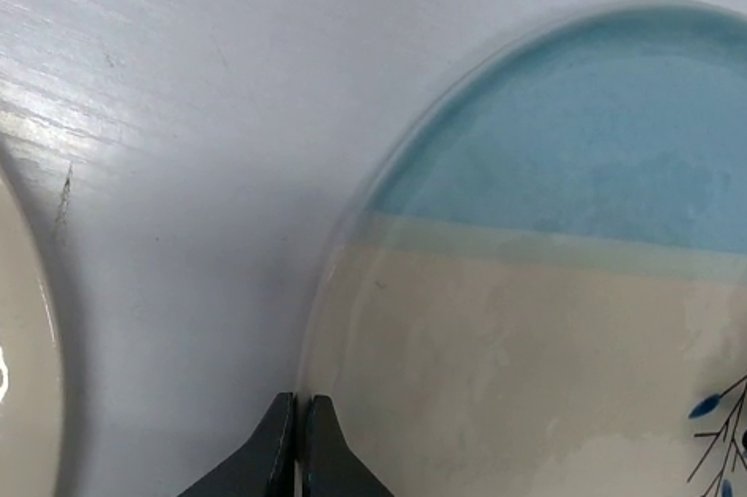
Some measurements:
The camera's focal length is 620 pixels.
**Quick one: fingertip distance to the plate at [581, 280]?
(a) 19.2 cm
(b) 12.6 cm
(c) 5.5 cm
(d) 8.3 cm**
d

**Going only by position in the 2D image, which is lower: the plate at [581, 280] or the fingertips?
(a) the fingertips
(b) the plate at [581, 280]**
a

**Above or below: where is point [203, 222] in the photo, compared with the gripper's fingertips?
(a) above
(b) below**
a

